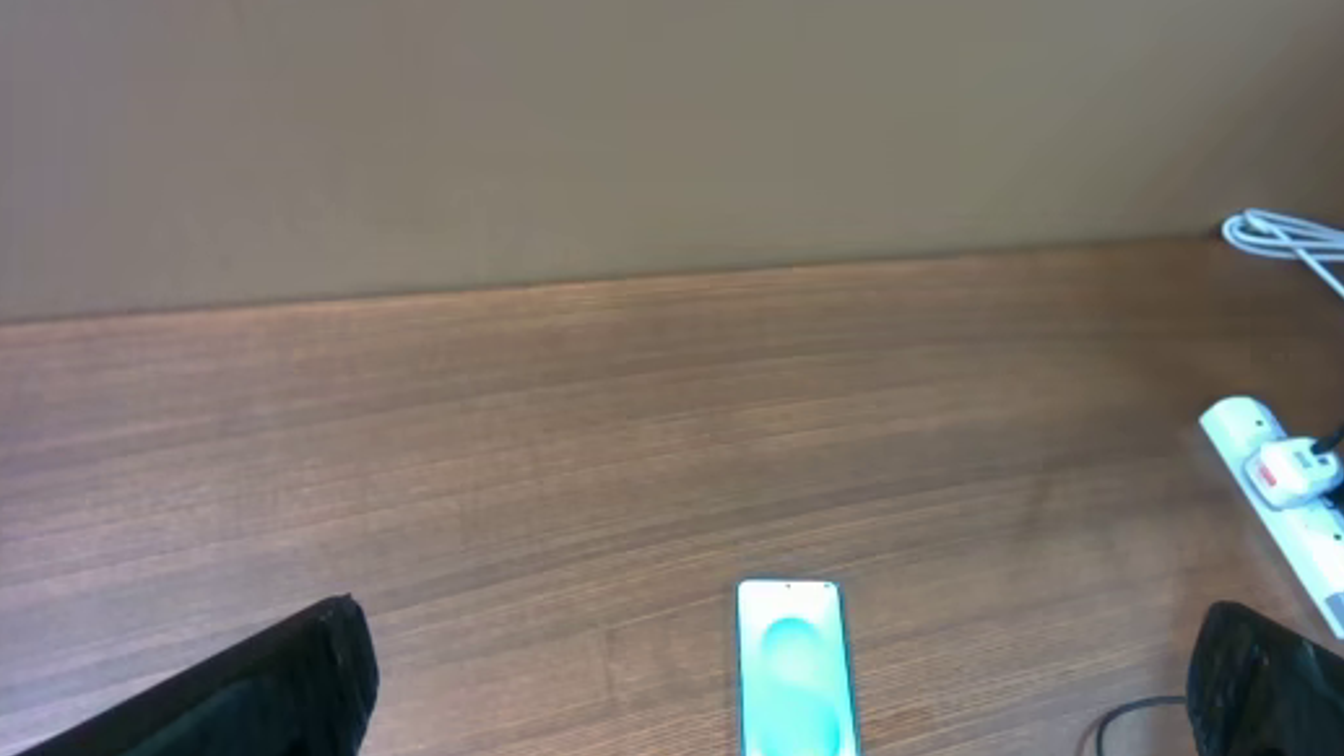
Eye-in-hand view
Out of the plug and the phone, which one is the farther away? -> plug
